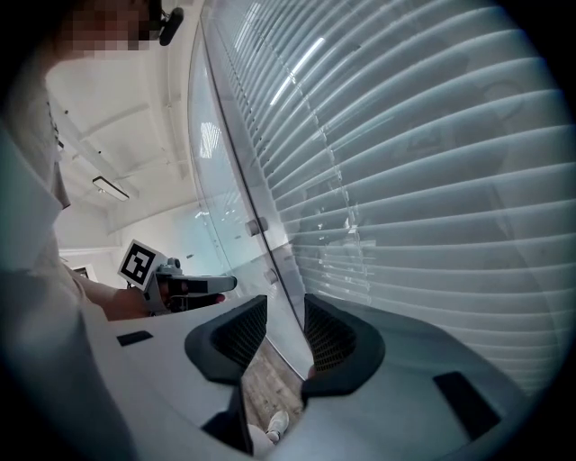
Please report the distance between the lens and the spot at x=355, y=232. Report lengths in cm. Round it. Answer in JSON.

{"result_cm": 14}

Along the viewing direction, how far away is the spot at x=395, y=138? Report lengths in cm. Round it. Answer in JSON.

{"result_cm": 8}

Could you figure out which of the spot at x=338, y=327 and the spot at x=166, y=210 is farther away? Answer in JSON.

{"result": "spot at x=166, y=210"}

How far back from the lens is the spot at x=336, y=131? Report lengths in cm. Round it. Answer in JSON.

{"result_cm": 12}

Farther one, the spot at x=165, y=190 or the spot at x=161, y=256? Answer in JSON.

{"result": "spot at x=165, y=190"}

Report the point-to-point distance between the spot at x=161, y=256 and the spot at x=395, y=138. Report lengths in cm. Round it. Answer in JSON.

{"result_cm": 32}

